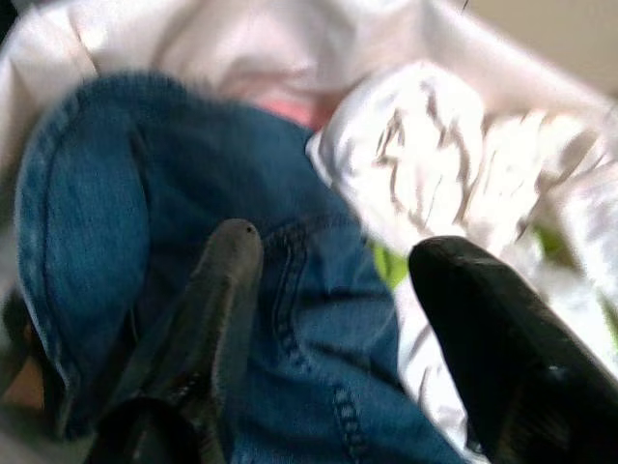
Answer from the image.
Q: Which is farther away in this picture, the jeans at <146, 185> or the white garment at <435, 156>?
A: The white garment
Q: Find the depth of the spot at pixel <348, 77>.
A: 26.1 cm
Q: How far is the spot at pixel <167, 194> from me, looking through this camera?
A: 16.7 cm
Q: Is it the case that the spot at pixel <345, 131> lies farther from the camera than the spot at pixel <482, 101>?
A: No
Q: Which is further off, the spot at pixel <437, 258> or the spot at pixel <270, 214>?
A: The spot at pixel <270, 214>
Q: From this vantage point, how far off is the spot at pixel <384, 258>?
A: 19.7 cm
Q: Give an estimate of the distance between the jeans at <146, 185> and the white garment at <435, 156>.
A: 16.0 cm
